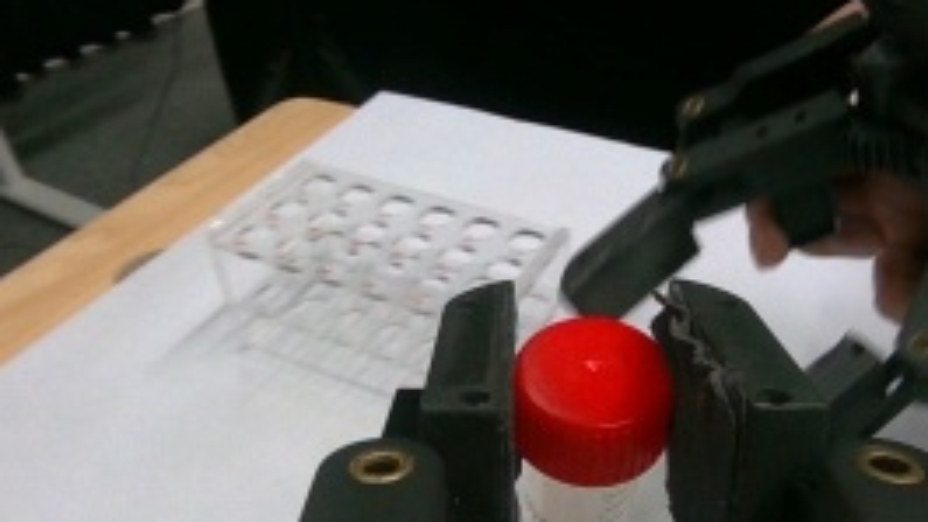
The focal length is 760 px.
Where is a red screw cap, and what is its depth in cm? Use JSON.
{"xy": [593, 383], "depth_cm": 8.5}
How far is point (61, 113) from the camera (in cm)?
196.4
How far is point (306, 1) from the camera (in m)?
1.377
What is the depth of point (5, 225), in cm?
158.7
